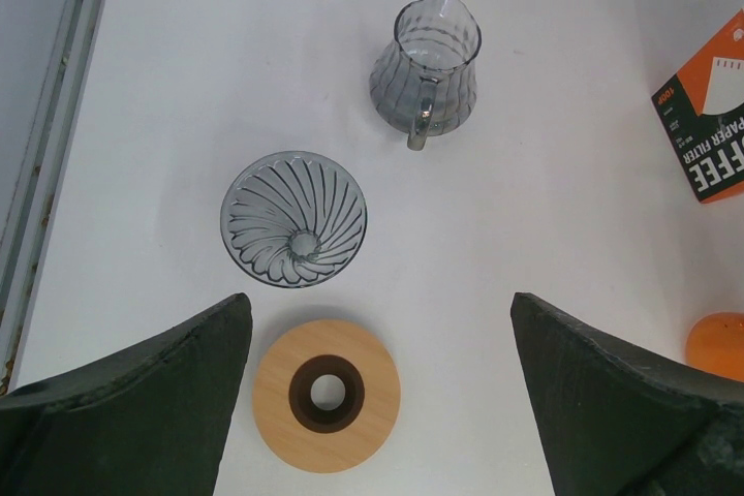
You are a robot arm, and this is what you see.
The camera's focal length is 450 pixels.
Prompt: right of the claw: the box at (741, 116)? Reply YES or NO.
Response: YES.

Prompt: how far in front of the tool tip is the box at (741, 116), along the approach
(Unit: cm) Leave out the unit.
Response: 25.8

